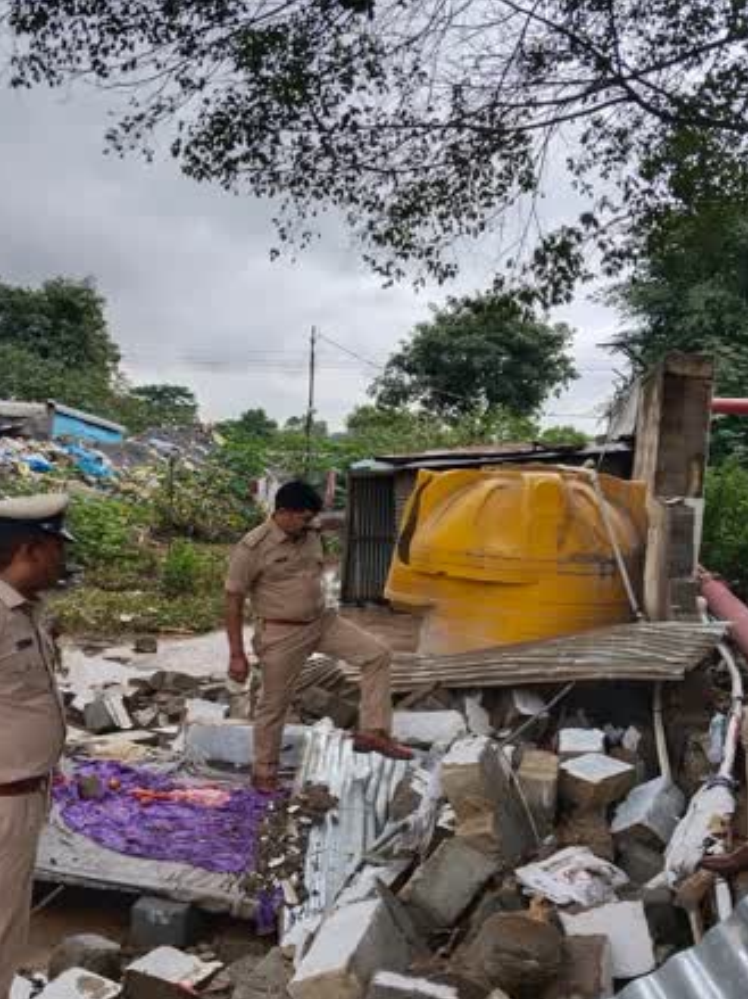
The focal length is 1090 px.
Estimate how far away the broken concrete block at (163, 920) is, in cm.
445.7
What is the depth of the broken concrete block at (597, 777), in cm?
457.4
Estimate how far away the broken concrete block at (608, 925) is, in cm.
345.1
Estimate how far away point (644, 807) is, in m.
4.406
